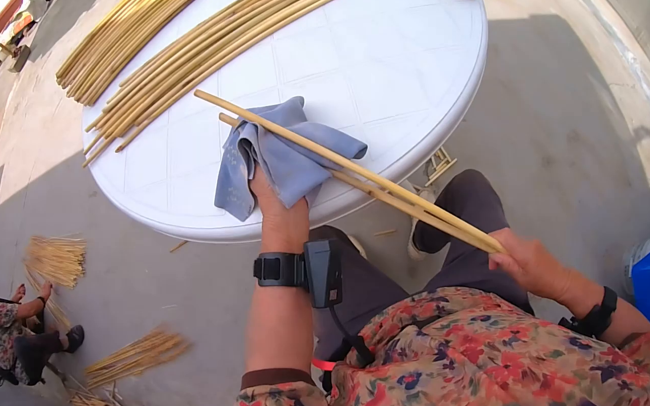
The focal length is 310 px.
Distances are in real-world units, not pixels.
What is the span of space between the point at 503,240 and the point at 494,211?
10.84 inches

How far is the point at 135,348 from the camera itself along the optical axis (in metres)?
1.143

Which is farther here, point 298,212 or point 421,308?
point 421,308

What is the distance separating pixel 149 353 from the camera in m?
1.122

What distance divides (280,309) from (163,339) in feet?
3.747

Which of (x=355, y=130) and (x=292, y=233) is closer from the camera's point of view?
(x=292, y=233)

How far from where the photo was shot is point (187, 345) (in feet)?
3.613

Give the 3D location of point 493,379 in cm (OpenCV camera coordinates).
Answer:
(13.5, 13.7, 19.0)

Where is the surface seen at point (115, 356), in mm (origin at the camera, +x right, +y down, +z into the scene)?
(-1054, 787, 1180)

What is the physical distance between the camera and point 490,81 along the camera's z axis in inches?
42.92

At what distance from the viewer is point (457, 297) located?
406 millimetres

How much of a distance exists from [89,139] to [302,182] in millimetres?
508

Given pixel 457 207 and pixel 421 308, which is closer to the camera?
pixel 421 308

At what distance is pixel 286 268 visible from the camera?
0.321 metres

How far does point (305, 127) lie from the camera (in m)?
0.353

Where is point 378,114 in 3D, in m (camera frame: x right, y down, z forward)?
(0.074, -0.119, 0.407)

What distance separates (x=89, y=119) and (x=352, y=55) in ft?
1.967

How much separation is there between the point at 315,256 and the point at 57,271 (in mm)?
1990

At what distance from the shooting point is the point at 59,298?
4.449 feet

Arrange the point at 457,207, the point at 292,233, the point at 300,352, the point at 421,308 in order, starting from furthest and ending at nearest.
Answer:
the point at 457,207 → the point at 421,308 → the point at 292,233 → the point at 300,352

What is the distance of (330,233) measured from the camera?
0.661 metres

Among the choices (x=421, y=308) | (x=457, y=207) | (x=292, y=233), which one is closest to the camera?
(x=292, y=233)

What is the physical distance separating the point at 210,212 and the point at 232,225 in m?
0.039
